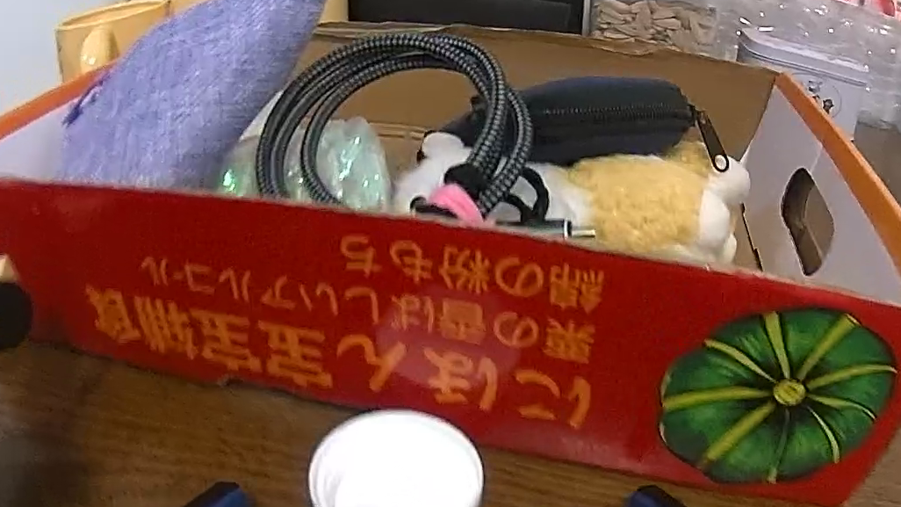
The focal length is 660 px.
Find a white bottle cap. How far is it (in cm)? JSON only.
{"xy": [397, 488], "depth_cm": 15.0}
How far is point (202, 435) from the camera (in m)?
0.18
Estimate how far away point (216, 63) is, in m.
0.18
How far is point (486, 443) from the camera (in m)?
0.18
